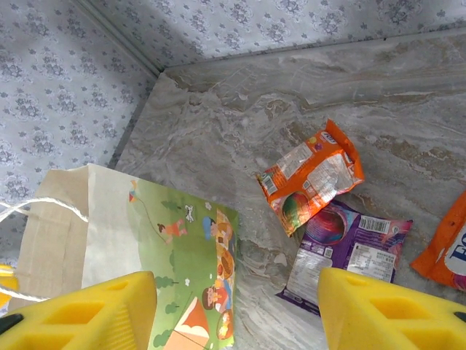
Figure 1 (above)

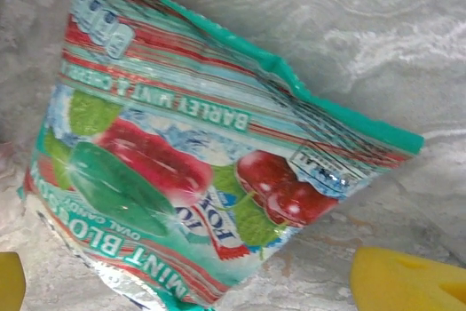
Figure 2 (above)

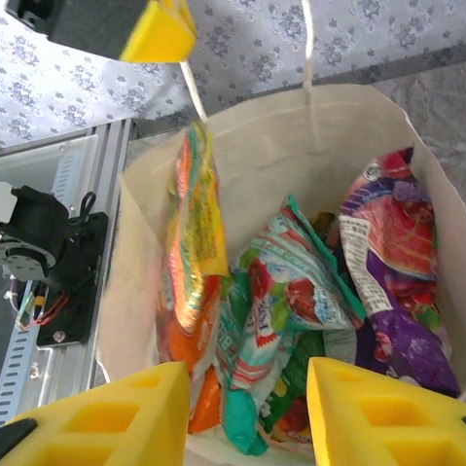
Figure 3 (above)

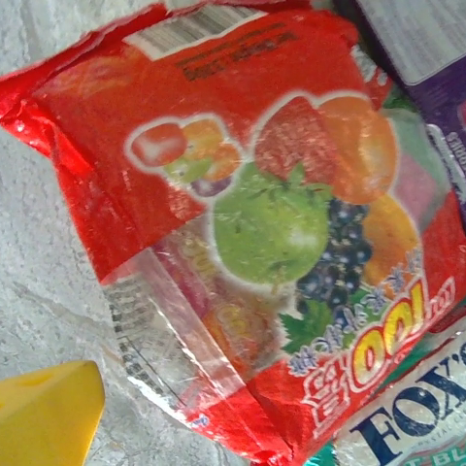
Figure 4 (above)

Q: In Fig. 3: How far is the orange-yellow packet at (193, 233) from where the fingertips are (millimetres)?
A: Approximately 77 mm.
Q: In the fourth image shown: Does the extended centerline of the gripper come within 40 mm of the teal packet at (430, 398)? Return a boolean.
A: False
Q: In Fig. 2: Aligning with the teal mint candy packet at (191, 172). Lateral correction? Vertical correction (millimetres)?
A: Right by 2 mm, then up by 9 mm.
